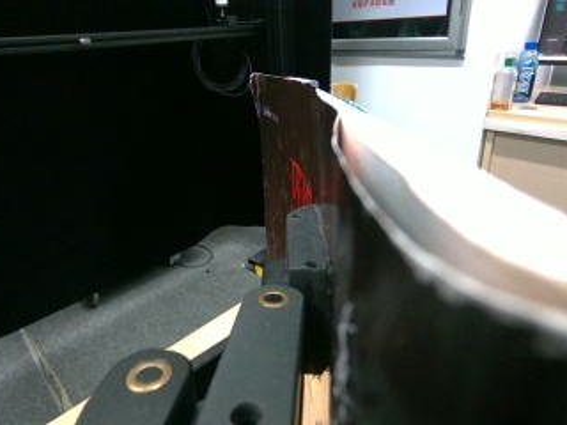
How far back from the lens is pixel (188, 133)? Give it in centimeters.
157 centimeters
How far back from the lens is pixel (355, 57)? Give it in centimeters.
162 centimeters
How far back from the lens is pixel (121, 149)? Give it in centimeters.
140 centimeters
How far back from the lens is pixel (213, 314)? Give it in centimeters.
154 centimeters
